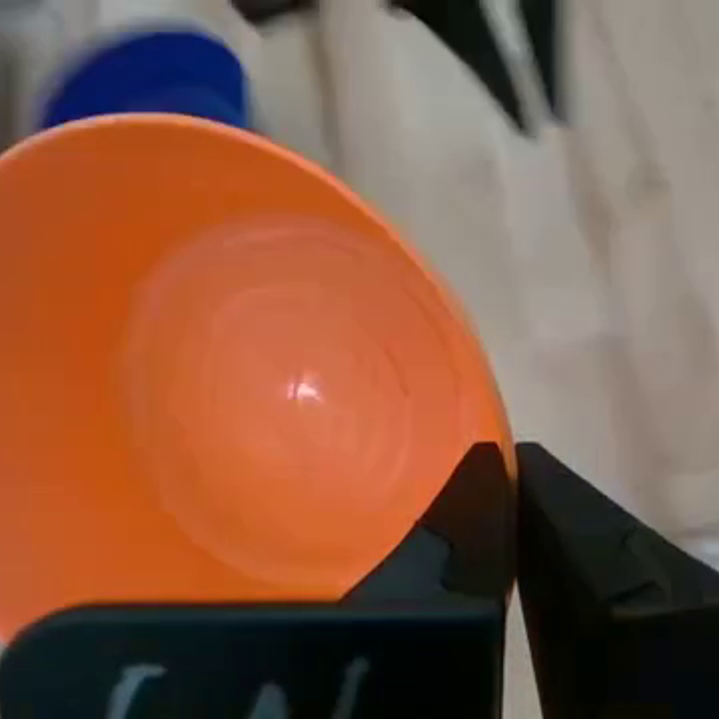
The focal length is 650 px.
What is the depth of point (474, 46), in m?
0.226
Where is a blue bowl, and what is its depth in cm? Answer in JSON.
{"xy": [160, 70], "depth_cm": 38.5}
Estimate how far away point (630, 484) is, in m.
0.318
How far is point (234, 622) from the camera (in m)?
0.034
